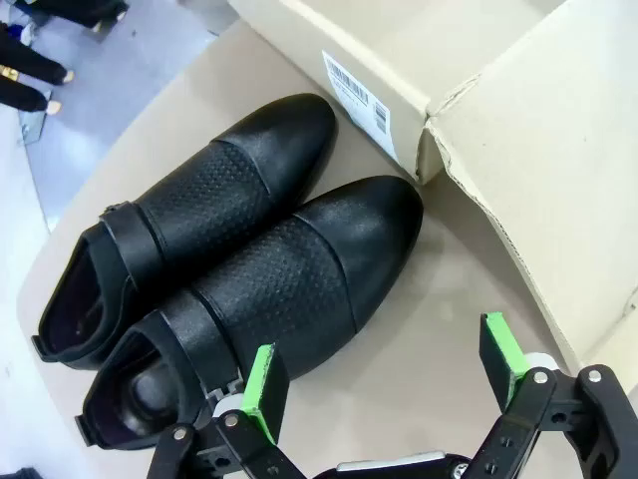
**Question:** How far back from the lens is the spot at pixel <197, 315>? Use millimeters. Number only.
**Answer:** 182

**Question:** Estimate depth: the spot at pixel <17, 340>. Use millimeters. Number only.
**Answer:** 1645

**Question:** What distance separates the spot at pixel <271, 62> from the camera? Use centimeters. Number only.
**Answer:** 28.0

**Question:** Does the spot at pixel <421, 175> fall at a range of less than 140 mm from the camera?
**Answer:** No

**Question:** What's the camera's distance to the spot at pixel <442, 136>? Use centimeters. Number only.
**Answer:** 12.4

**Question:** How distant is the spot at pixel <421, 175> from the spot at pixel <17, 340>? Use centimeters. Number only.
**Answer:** 252.5

